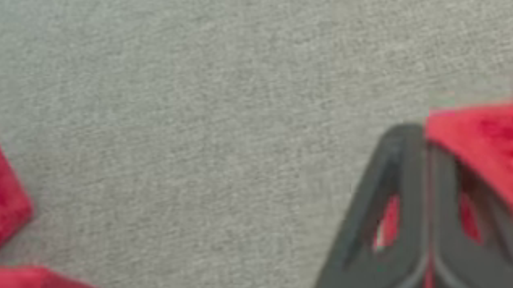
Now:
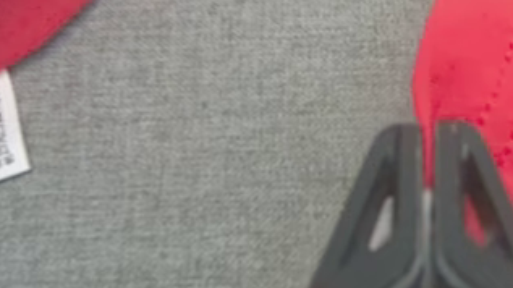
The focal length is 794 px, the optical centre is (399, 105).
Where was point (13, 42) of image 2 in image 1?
out of view
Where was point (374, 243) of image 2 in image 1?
on the gripper
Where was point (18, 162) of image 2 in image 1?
out of view
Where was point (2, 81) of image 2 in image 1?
out of view
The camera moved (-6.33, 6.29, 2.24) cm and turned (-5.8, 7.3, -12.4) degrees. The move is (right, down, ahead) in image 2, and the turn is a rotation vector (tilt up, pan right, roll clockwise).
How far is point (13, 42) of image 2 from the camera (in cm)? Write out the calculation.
Same point in image 1: out of view, so can't triangulate
Depth by eye ≈ 15.8 cm
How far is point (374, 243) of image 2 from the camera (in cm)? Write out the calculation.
Same point in image 1: it moves with the camera, so can't triangulate
Depth by eye ≈ 8.5 cm
